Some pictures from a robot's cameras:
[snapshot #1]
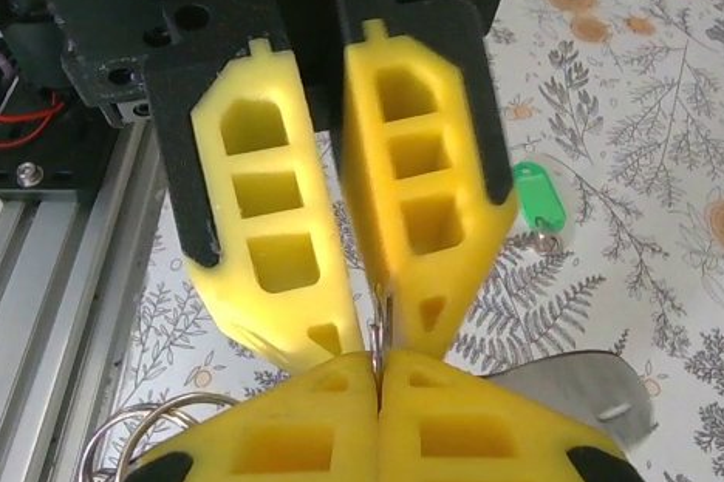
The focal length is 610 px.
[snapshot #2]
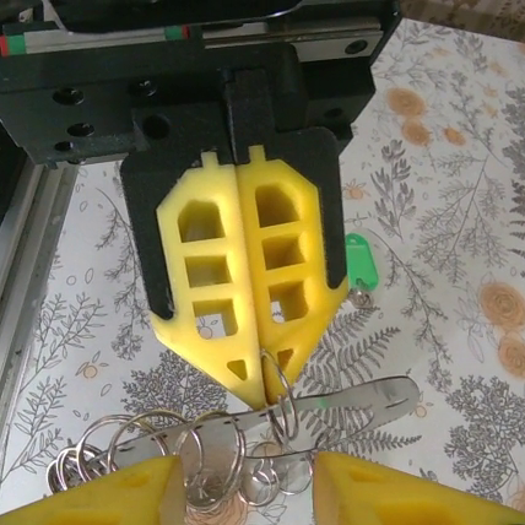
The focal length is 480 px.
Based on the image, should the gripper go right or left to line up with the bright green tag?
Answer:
right
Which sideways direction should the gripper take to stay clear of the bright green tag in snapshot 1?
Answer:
left
